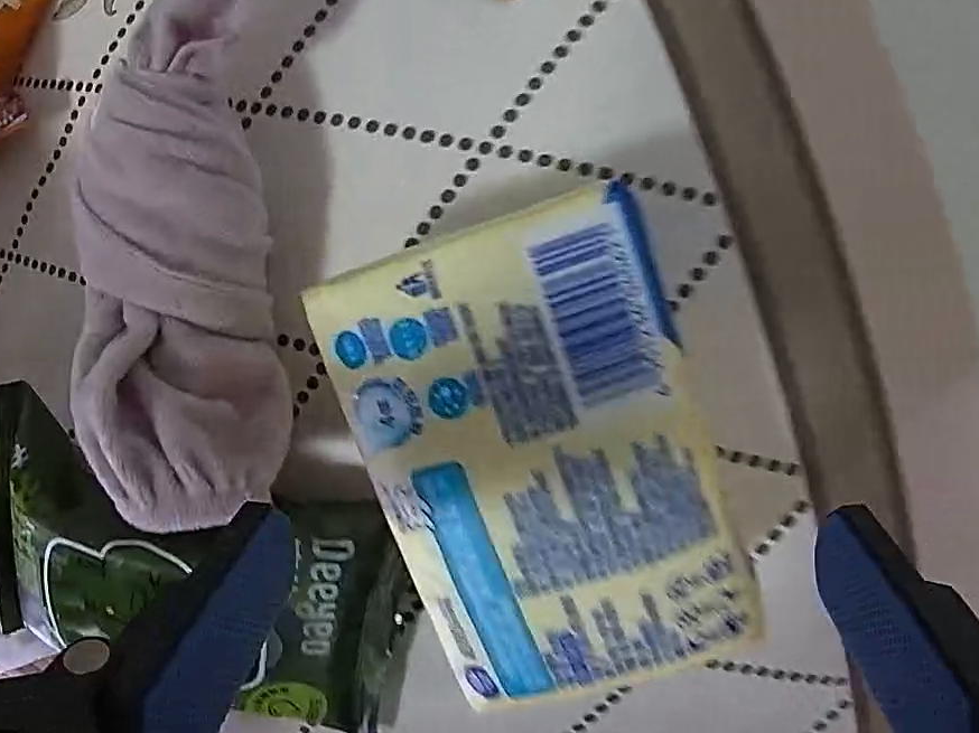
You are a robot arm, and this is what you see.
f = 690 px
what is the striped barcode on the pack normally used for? scanning the product at checkout
Width of the yellow tissue pack at (535, 421) please. Round it. Spell it out. Five centimetres
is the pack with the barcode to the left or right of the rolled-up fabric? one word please right
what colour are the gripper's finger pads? the finger pads are dark blue.
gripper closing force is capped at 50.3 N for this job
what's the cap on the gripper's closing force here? 50.3 N
